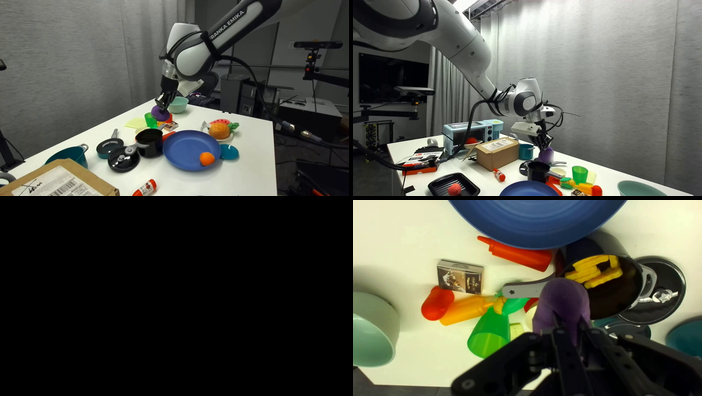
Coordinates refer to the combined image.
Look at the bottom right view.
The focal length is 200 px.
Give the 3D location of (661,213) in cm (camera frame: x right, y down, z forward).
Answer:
(18.9, -12.2, 28.4)

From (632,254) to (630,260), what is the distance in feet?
0.340

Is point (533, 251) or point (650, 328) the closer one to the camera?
point (533, 251)

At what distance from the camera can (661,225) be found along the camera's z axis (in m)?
0.294

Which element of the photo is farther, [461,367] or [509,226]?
[461,367]

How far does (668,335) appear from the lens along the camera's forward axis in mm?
419

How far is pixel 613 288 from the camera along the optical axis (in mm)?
325

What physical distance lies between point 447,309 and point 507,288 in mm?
148

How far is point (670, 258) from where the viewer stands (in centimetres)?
32.5

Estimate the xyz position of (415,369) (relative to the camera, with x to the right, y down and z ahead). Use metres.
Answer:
(-0.311, 0.194, 0.549)

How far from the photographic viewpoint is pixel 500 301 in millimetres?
353

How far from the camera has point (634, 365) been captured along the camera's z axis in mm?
89

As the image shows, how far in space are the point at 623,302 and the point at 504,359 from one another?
25.6cm

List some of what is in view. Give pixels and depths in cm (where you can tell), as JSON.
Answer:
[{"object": "green cup", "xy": [489, 333]}, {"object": "black pot", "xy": [616, 300], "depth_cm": 31.4}, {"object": "small box", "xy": [461, 277], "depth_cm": 33.9}, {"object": "purple plushie", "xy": [566, 295], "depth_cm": 16.2}]

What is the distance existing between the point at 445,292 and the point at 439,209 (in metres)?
0.142

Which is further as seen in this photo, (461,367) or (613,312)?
(461,367)

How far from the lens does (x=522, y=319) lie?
1.344 feet

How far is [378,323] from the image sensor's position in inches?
13.08
